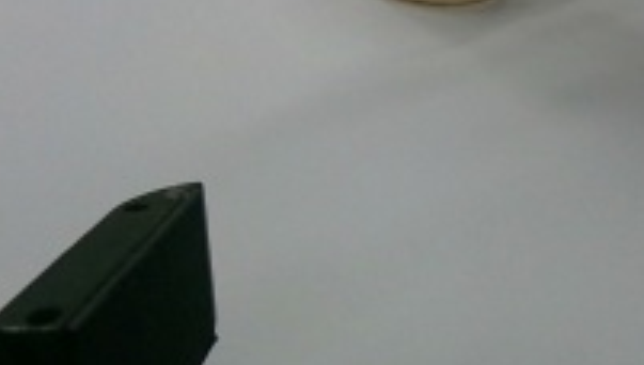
Measure the straight-line distance from pixel (446, 286) to pixel (315, 270). [mm]
Answer:
48 mm.
camera to pixel (632, 283) distance pls
[mm]
Answer:
251 mm.
How much distance separates the camera from pixel (446, 286), in mm?
Answer:
248 mm.
